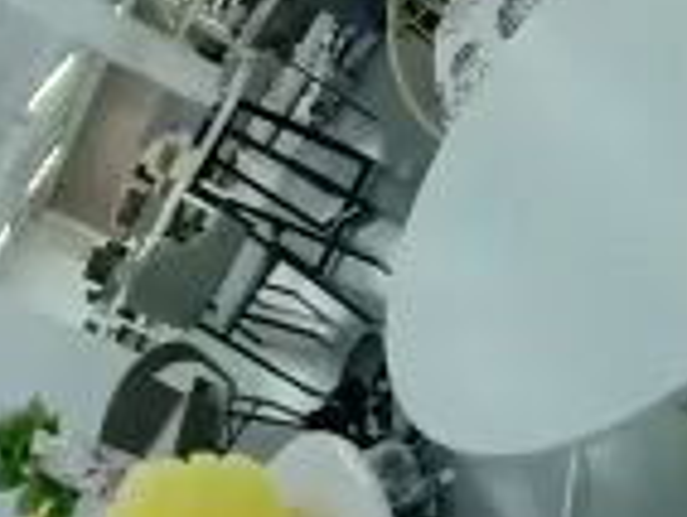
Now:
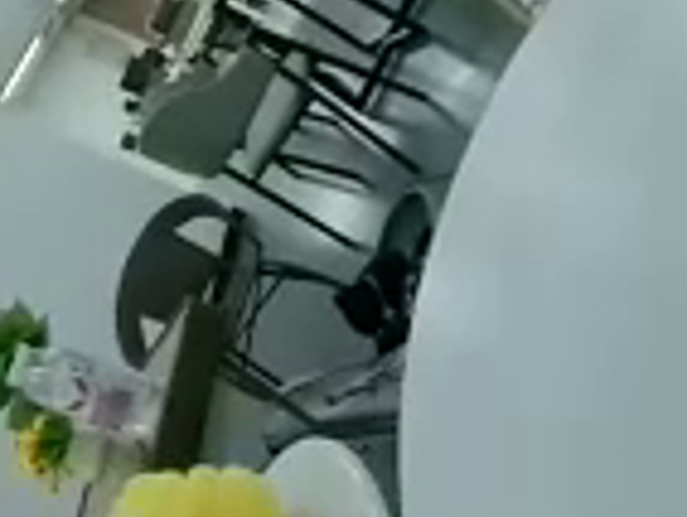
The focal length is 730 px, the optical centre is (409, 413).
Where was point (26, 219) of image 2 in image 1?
[11, 366]
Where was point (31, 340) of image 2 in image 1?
[47, 428]
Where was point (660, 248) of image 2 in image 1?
[528, 192]
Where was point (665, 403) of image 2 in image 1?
[534, 249]
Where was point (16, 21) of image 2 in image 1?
out of view
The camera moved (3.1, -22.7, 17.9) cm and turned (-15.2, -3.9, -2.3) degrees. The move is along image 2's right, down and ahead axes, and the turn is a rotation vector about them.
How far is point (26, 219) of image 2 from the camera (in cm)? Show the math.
In image 1: (11, 366)
Lens distortion: too large to triangulate
Estimated depth ~ 304.2 cm
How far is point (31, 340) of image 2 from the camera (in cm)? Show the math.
In image 1: (47, 428)
Lens distortion: too large to triangulate
Estimated depth ~ 116.2 cm
